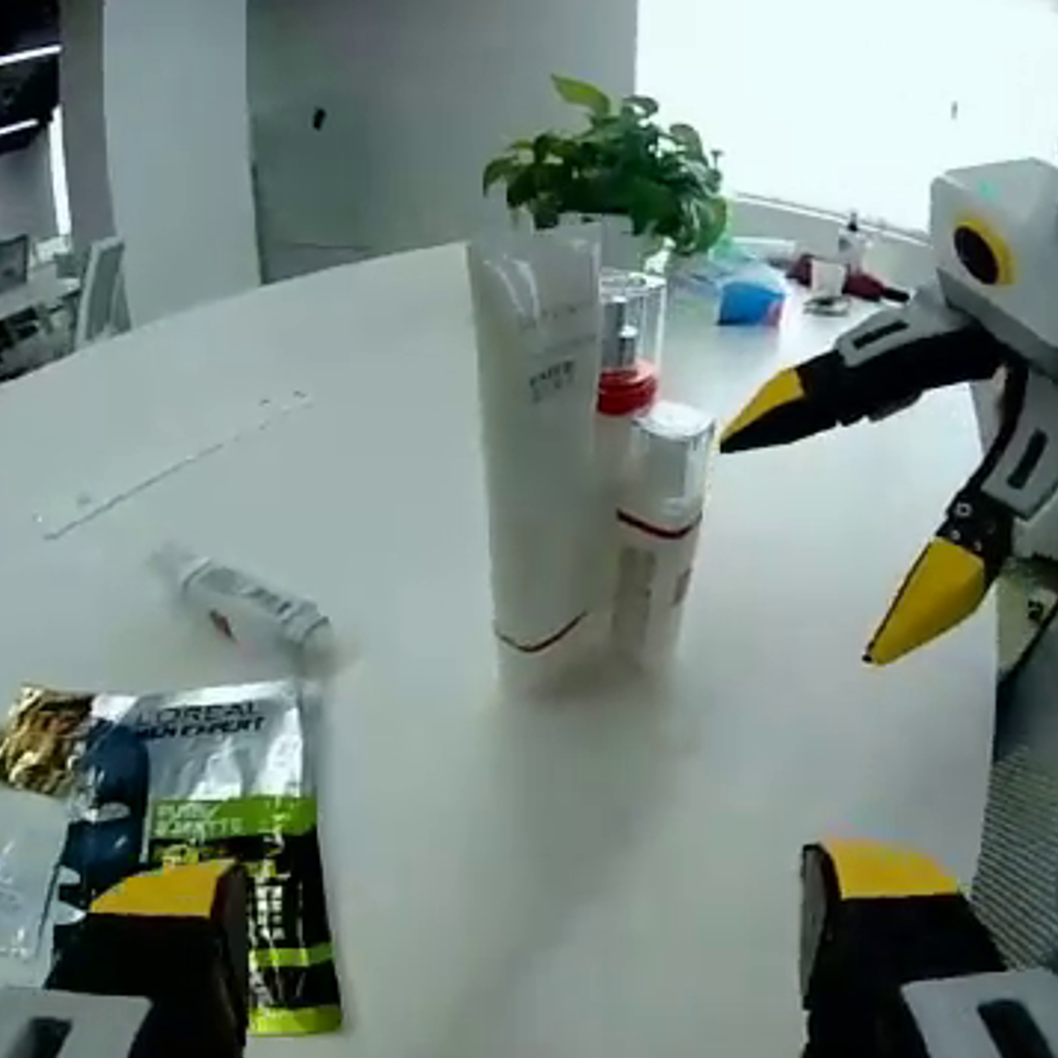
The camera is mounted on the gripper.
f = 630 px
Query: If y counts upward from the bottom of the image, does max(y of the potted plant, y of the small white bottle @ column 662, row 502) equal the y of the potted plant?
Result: yes
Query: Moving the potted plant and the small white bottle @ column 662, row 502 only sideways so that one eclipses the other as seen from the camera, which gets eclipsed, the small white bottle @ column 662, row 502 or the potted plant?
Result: the potted plant
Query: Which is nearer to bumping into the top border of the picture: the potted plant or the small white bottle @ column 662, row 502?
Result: the potted plant
